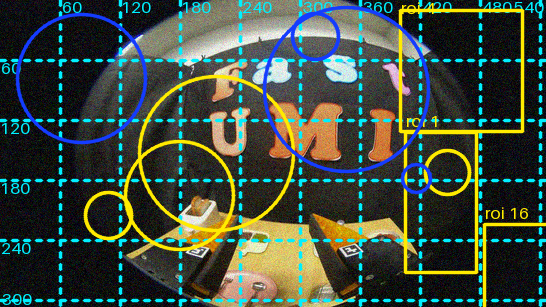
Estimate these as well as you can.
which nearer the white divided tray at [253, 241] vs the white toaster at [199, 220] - The white toaster.
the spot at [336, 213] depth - 0.683 m.
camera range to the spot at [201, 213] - 0.457 m.
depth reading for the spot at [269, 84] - 0.661 m.
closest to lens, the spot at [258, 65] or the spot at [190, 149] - The spot at [258, 65].
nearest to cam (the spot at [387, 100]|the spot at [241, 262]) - The spot at [241, 262].
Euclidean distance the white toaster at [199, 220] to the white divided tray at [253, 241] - 0.247 m.
